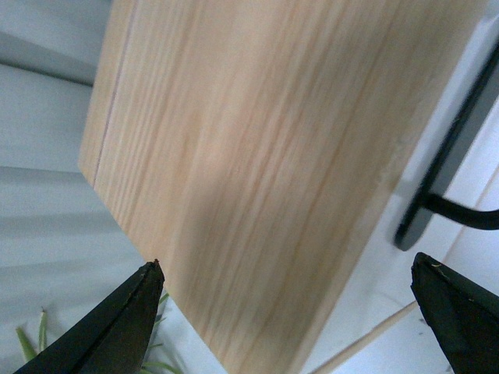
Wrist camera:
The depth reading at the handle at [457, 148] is 11.2 centimetres.
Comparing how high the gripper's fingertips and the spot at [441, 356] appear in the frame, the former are higher.
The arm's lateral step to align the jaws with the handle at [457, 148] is 6.6 centimetres right.
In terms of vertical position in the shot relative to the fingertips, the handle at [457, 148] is further up.
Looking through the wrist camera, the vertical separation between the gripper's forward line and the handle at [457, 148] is 2.7 centimetres up.
